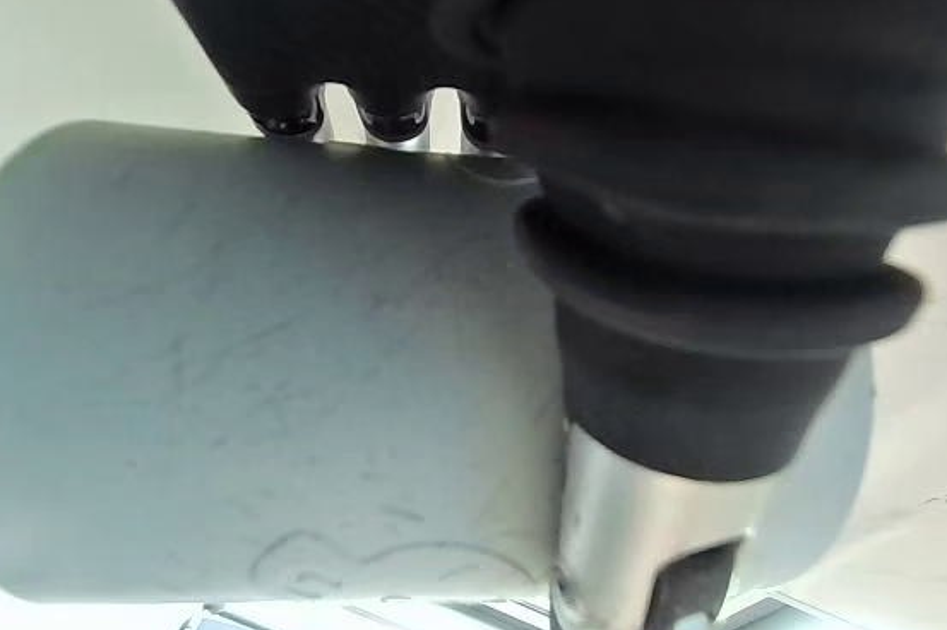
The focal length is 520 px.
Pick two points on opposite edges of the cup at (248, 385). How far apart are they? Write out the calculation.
Physical size ≈ 8.2 cm
Edge pixels: (248, 137), (248, 600)
Size in the image = 600 − 137 = 463 px
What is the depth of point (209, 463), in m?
0.077
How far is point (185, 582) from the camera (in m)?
0.086
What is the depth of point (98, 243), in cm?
8.1
